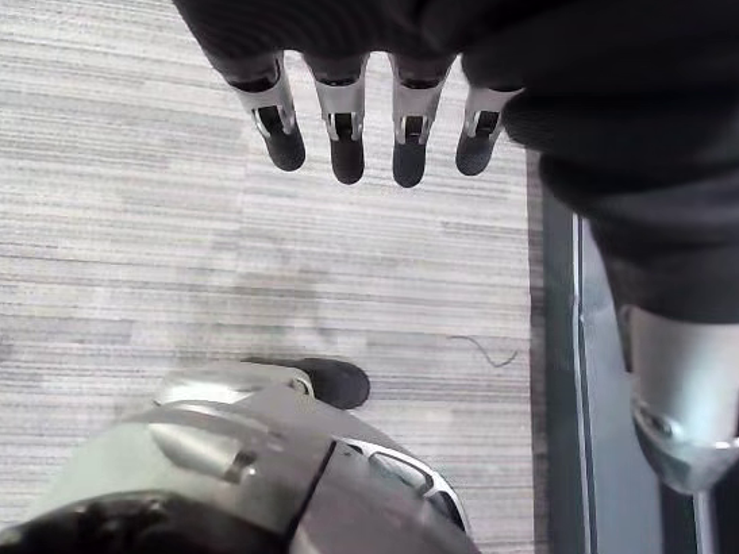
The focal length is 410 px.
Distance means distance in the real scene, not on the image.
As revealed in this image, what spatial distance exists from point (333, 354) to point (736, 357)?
530 millimetres

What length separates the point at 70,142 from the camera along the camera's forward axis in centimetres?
57.7

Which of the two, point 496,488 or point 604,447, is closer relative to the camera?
point 604,447

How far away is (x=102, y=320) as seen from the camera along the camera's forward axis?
1.790ft

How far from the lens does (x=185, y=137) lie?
60.2 centimetres

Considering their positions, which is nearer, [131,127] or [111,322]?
[111,322]

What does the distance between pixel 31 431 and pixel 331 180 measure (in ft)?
1.61

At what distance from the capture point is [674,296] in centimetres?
7.0

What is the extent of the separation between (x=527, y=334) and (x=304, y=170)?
1.370 ft

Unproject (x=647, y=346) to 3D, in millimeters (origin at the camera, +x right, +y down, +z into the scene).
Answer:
(56, 14, 80)

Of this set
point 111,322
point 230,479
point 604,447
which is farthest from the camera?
point 111,322

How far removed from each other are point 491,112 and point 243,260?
19.79 inches

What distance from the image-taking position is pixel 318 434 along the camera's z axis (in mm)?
188

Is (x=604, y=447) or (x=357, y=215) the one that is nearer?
(x=604, y=447)

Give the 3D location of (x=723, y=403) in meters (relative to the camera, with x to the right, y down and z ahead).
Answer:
(0.069, 0.025, 0.077)

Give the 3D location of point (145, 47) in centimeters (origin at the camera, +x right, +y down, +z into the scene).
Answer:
(-32.0, -32.9, 61.1)

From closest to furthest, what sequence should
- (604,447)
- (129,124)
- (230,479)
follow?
(230,479) → (604,447) → (129,124)

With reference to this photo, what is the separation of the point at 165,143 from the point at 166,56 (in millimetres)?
134

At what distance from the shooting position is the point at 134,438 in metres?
0.17

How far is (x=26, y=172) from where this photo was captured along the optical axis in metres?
0.56

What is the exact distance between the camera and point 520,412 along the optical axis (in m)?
0.59

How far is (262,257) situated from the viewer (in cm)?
59.0

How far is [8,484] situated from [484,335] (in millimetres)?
621
